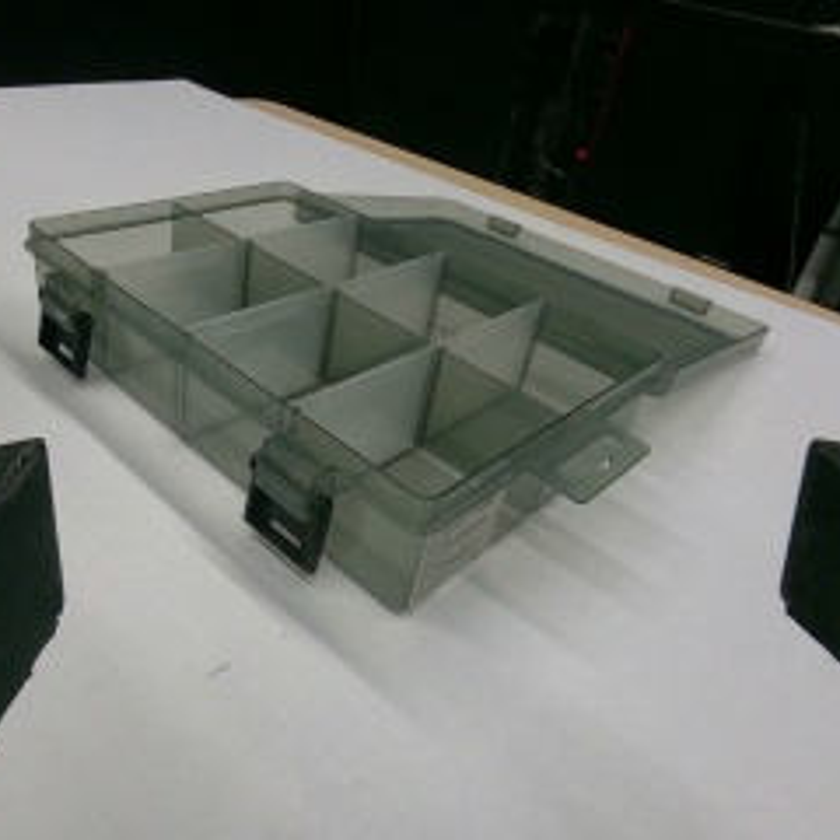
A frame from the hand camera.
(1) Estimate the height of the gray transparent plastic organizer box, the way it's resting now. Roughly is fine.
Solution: It stands 4 cm high.
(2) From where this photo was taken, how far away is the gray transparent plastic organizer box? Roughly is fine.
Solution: 23 cm from the camera.
